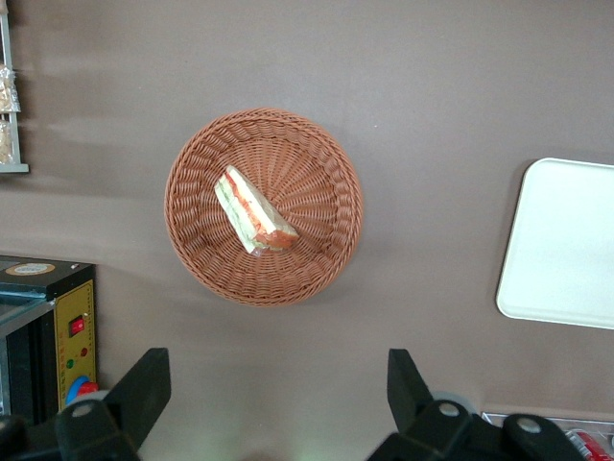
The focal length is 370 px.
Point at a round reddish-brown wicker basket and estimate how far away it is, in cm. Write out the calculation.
Position in the image: (192, 249)
Edge pixels: (193, 136), (334, 278)
Apparent size = √((334 − 193)² + (278 − 136)²) = 200 px
Physical size ≈ 29.2 cm
Depth = focal length × physical size / apparent size = 370 × 29.2 / 200 = 54.0 cm
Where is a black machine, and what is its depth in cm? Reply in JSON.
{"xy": [38, 317], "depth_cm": 49.7}
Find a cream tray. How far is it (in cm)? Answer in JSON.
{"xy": [567, 240], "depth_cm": 60.0}
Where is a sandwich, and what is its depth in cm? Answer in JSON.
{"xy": [254, 212], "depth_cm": 49.8}
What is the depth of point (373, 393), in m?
0.662
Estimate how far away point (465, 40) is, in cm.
54.5
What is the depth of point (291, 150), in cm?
57.2
